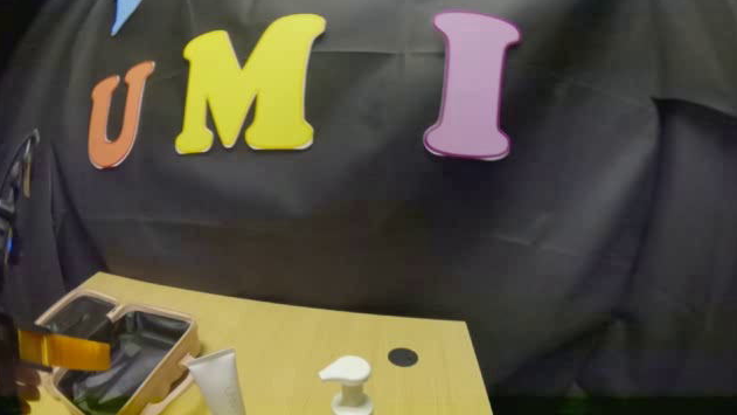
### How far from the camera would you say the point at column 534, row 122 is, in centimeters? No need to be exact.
69

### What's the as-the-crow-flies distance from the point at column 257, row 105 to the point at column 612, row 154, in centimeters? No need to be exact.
72

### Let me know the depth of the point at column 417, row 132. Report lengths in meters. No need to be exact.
0.71

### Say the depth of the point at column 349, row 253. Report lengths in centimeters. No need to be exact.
78

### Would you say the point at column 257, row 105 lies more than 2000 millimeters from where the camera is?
No.

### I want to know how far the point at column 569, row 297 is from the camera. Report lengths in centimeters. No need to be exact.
75

